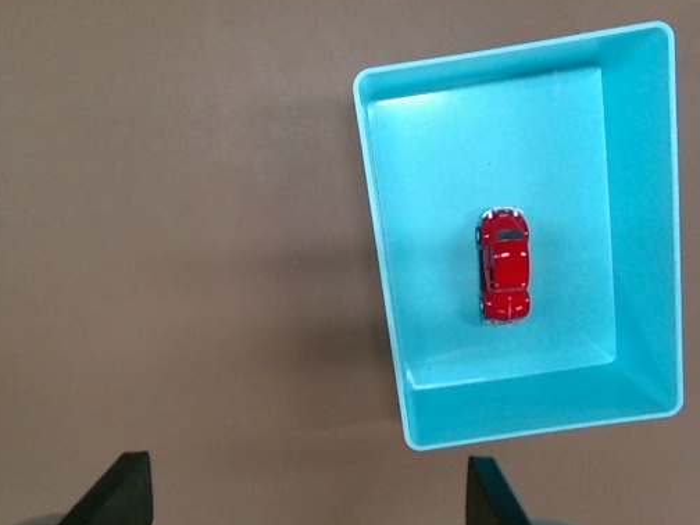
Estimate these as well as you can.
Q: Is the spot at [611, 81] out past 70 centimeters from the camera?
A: Nope.
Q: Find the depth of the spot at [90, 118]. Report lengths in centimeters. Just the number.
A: 51.0
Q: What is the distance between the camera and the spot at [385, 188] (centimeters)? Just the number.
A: 51.9
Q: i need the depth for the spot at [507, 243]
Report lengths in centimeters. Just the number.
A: 48.8
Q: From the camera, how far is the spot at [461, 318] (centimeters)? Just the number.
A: 54.0
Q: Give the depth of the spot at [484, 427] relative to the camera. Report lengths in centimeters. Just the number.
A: 47.3
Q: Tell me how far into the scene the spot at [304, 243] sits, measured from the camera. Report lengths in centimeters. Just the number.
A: 52.9
